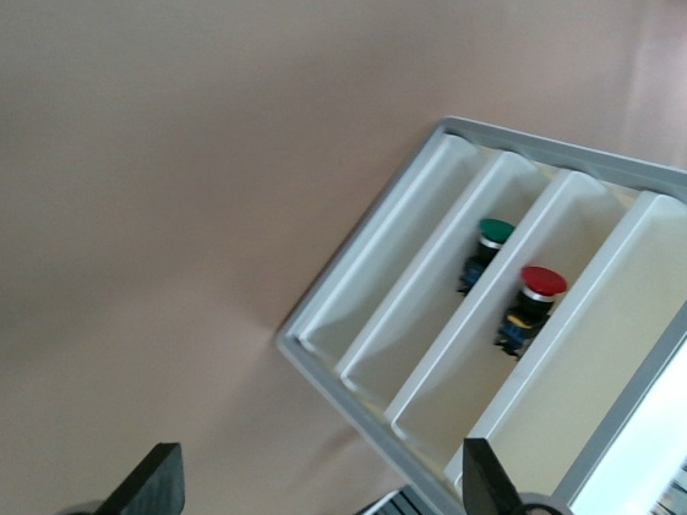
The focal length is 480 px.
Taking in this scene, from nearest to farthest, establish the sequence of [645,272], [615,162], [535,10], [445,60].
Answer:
[645,272], [615,162], [445,60], [535,10]

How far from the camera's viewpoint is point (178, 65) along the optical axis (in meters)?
0.321

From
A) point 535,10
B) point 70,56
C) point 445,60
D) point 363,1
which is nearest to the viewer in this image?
point 70,56

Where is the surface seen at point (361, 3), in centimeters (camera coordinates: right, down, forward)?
(1.5, -20.1, 37.9)

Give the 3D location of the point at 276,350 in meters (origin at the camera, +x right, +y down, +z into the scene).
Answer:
(-0.068, 0.095, 0.483)

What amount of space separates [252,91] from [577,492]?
345mm

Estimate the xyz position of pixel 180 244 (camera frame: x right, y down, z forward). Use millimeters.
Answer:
(-128, -10, 375)

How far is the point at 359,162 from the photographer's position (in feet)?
1.455

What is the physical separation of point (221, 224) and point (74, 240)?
105 mm

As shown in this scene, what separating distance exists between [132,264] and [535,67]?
46.9 cm

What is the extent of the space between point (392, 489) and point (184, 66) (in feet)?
2.293

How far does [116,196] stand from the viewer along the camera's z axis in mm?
333

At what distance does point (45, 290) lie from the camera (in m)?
0.331

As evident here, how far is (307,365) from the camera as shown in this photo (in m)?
0.430

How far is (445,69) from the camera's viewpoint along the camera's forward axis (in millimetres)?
457

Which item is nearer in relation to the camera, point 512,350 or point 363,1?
point 363,1

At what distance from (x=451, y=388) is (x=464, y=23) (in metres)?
0.335

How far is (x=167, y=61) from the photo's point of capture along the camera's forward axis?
12.47 inches

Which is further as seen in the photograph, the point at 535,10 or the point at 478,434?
the point at 535,10

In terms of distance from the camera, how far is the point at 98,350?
1.218 ft

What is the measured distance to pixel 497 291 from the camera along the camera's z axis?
1.246 ft

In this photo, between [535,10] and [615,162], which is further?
[535,10]
